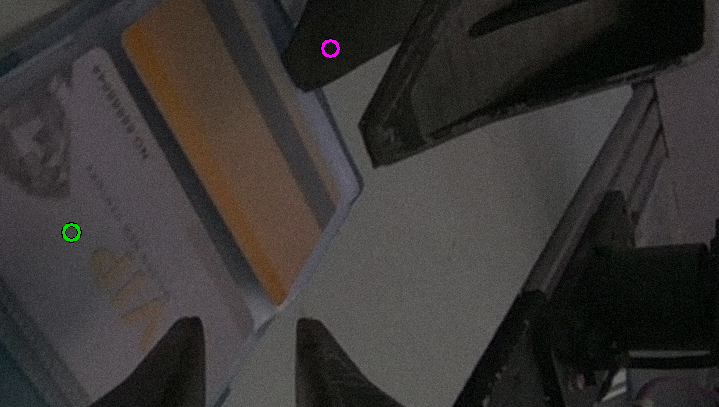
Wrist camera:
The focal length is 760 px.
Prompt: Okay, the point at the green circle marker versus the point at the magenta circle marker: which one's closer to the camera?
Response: The point at the green circle marker

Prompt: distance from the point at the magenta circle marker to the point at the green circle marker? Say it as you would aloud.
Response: One hundred eight millimetres

